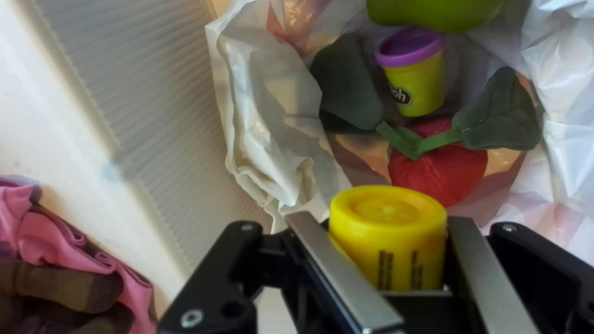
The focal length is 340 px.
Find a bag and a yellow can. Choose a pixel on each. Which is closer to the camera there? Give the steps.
Bag: pixel (260, 106), depth ≈ 22.9 cm
Yellow can: pixel (387, 236), depth ≈ 10.1 cm
Comparison: 10.1 < 22.9
Answer: yellow can
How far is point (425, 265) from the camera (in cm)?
10.4
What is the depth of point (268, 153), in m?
0.222
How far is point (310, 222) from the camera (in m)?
0.121
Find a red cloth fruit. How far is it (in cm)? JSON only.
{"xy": [441, 172], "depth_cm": 26.6}
